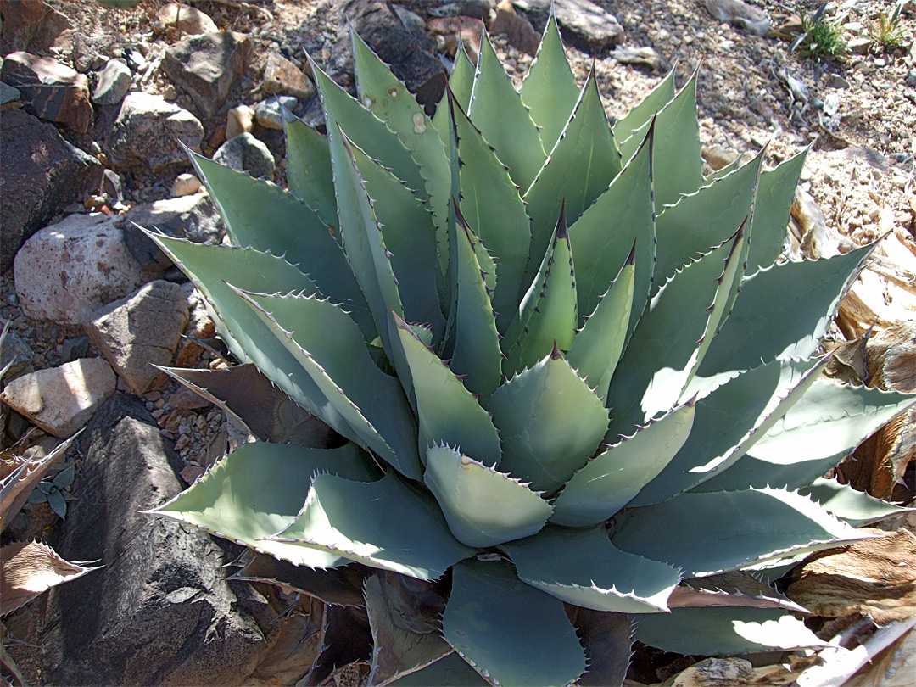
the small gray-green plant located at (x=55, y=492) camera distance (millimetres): 924
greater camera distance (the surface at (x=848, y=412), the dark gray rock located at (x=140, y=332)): dark gray rock located at (x=140, y=332)
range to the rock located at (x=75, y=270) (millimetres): 1001
